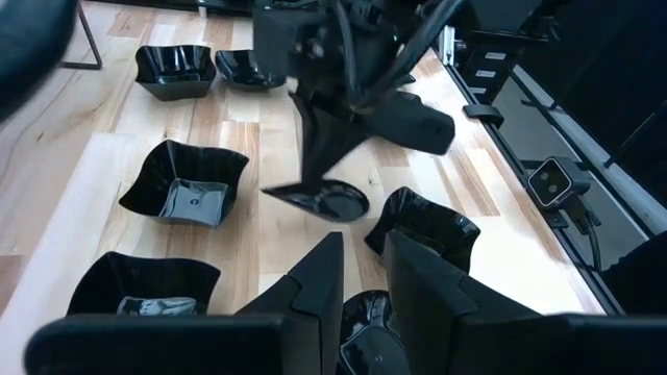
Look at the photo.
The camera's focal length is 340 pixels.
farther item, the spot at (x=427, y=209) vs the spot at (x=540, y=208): The spot at (x=540, y=208).
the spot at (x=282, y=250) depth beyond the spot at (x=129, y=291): 5.5 centimetres.
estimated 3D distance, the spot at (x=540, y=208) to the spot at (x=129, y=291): 41.9 centimetres.
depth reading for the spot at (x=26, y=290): 24.8 centimetres.
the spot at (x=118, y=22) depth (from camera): 52.1 centimetres.
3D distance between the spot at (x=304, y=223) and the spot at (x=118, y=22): 46.9 centimetres.
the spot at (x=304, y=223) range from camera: 32.8 centimetres.
